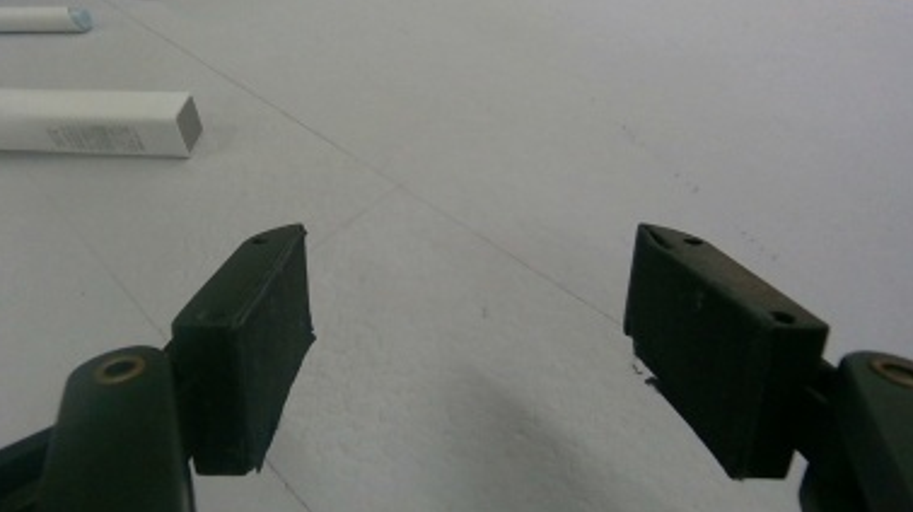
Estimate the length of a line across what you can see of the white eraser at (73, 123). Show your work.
Real size ≈ 2.2 cm
Edge pixels: (73, 151), (75, 93)
Apparent size = √((75 - 73)² + (151 - 93)²) = 58 px
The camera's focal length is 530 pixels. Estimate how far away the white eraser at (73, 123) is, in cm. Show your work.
Depth = focal length × real size / apparent size = 530 × 2.2 / 58 = 20.1 cm
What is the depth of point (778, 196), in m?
0.188
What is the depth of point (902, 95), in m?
0.231
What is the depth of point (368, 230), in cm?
18.0
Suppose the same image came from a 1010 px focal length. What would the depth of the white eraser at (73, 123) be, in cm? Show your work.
Depth = focal length × real size / apparent size = 1010 × 2.2 / 58 = 38.3 cm
